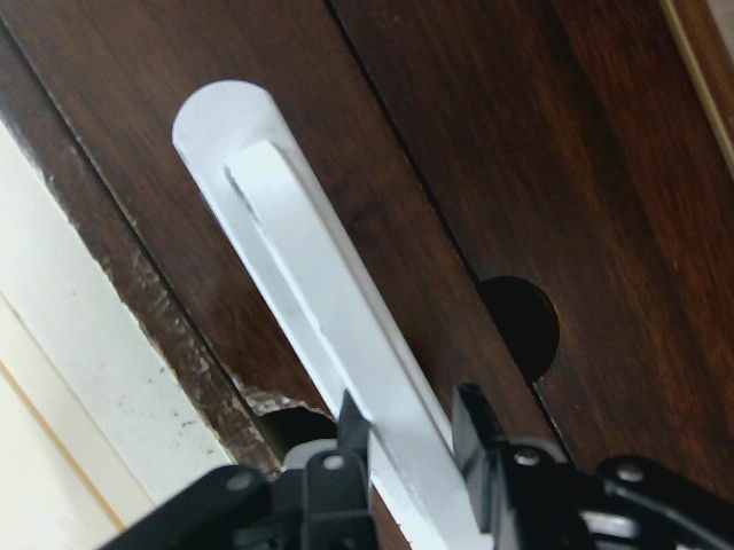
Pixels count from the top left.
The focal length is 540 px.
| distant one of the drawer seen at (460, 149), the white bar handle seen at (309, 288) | the drawer |
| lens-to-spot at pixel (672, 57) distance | 6.9 inches |
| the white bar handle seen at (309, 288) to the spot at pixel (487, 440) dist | 2.2 inches |
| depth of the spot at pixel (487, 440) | 4.5 inches |
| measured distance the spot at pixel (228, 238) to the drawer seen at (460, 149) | 3.0 inches |
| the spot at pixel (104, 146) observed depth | 5.9 inches |
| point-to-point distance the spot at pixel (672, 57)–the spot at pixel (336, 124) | 4.4 inches |
